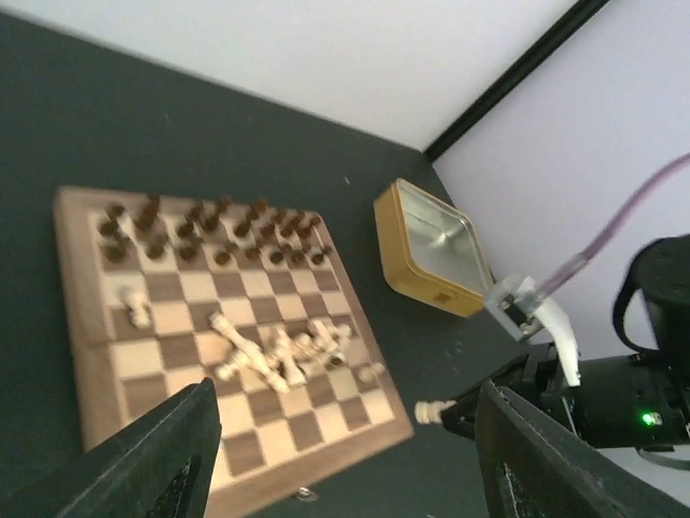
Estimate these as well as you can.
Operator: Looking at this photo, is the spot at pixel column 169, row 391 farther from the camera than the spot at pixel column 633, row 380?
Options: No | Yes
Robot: Yes
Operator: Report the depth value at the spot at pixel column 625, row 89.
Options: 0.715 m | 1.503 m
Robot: 0.715 m
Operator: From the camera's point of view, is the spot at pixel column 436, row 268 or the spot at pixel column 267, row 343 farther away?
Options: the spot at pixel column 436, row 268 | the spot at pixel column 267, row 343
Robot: the spot at pixel column 436, row 268
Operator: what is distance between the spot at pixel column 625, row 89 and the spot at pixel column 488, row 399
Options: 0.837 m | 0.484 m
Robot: 0.837 m
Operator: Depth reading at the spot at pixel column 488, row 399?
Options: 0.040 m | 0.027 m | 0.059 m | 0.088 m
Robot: 0.088 m
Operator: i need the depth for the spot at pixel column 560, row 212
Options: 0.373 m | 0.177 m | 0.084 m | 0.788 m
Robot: 0.788 m
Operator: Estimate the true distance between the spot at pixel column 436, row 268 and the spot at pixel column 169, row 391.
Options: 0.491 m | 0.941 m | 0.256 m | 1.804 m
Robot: 0.491 m
